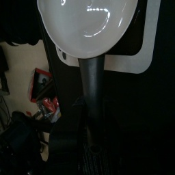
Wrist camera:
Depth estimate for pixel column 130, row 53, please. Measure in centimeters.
About 16.4 centimeters.
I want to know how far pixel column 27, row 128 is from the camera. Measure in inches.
About 16.2 inches.
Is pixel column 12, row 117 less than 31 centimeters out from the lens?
Nope.
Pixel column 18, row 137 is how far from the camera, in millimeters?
About 387 millimeters.
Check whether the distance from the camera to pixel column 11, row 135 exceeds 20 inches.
Nope.
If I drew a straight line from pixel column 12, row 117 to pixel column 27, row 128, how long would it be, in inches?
About 3.1 inches.
